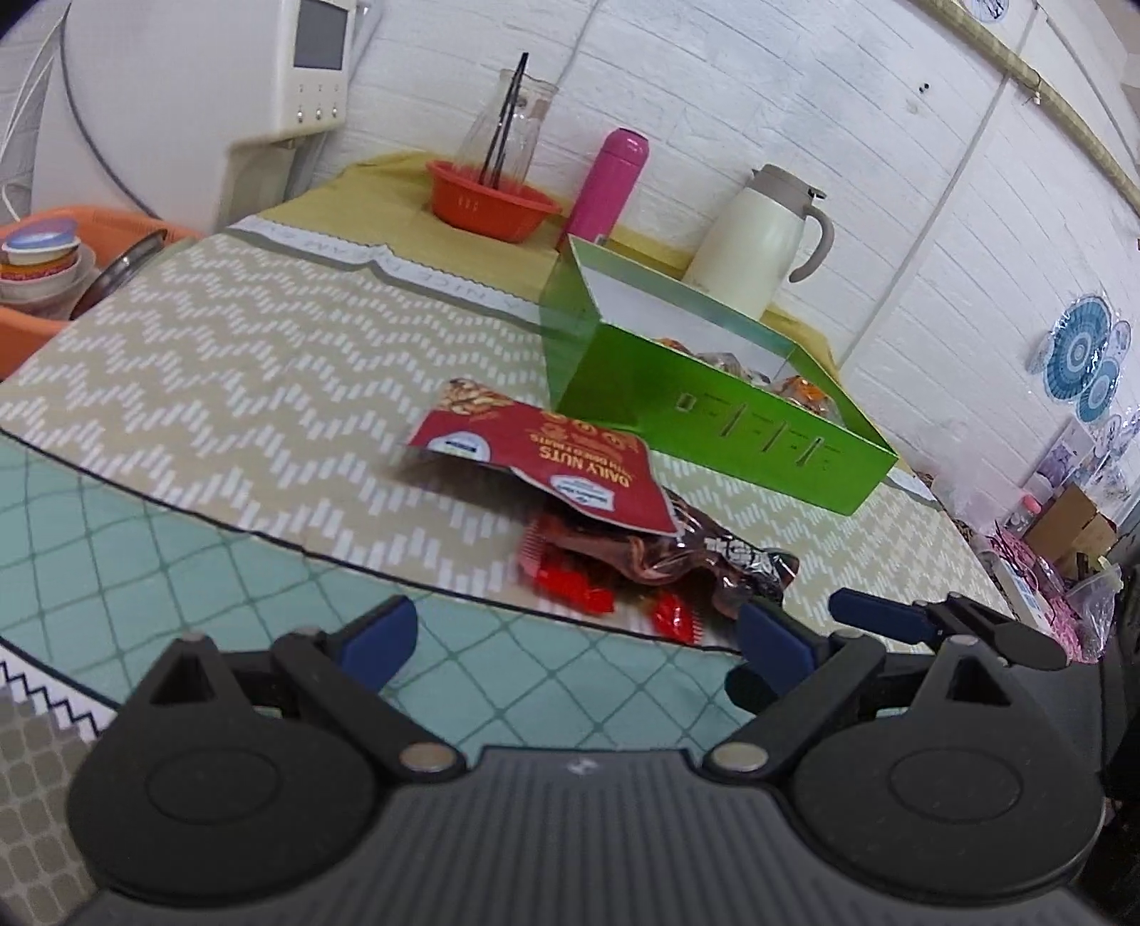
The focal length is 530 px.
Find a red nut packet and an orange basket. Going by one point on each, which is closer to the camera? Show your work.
Red nut packet: pixel (599, 471), depth ≈ 26.1 cm
Orange basket: pixel (464, 204), depth ≈ 55.9 cm
Depths: 26.1 < 55.9
Closer to the camera: red nut packet
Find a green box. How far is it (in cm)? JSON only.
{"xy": [754, 448], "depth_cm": 35.9}
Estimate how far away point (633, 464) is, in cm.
28.3
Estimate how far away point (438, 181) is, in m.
0.56
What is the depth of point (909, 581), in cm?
38.6
